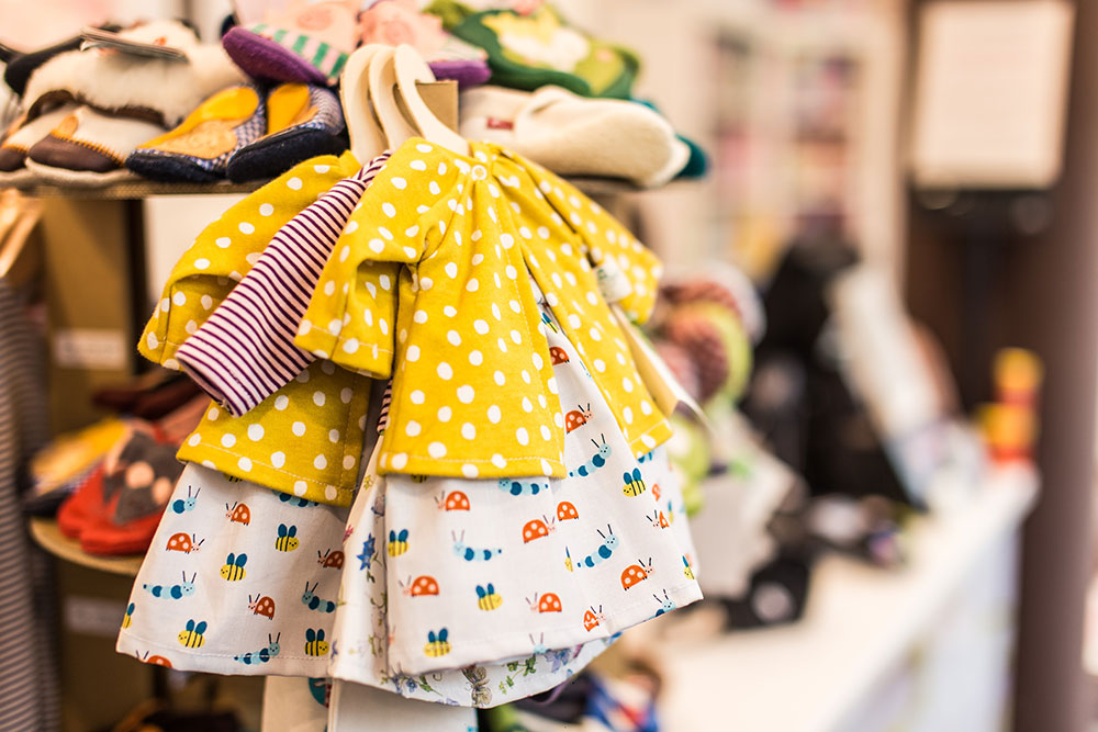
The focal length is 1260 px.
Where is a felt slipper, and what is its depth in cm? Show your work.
Pixel: (135, 78)
Edge pixels: (27, 87), (238, 69)
Size in the image = sqrt((238 - 27)**2 + (87 - 69)**2) = 212 px
True size ~ 13.9 cm
Distance = focal length * true size / size in the image = 1260 * 13.9 / 212 = 82.6 cm
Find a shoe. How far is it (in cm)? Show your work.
Pixel: (204, 138)
Edge pixels: (138, 175), (265, 102)
Size in the image = sqrt((265 - 138)**2 + (175 - 102)**2) = 146 px
True size ~ 9.0 cm
Distance = focal length * true size / size in the image = 1260 * 9.0 / 146 = 77.7 cm
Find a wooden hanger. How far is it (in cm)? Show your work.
Pixel: (361, 104)
Edge pixels: (357, 49), (366, 164)
Size in the image = sqrt((366 - 357)**2 + (164 - 49)**2) = 115 px
True size ~ 6.9 cm
Distance = focal length * true size / size in the image = 1260 * 6.9 / 115 = 75.6 cm
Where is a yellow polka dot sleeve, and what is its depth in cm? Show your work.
Pixel: (378, 259)
Edge pixels: (332, 358), (433, 145)
Size in the image = sqrt((433 - 332)**2 + (358 - 145)**2) = 236 px
True size ~ 12.6 cm
Distance = focal length * true size / size in the image = 1260 * 12.6 / 236 = 67.3 cm
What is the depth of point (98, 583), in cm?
98.0
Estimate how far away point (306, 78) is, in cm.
79.4
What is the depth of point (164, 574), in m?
0.688
